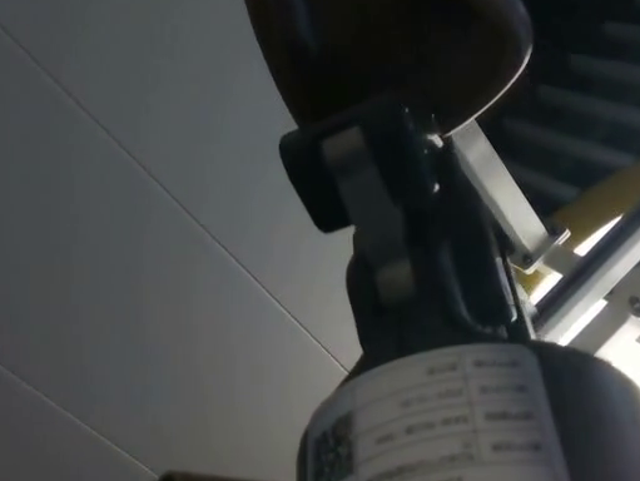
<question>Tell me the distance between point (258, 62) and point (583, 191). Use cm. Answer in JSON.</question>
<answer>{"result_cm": 143}</answer>
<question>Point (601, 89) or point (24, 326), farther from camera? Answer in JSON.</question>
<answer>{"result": "point (601, 89)"}</answer>
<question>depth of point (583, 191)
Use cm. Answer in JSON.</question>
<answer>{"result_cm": 244}</answer>
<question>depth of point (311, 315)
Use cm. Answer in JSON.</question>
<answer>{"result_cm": 162}</answer>
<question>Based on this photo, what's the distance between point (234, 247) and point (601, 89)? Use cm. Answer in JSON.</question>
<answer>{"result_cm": 162}</answer>
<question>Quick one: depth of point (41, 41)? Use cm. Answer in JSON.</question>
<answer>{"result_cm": 120}</answer>
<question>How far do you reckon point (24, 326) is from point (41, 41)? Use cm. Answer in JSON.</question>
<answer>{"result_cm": 49}</answer>
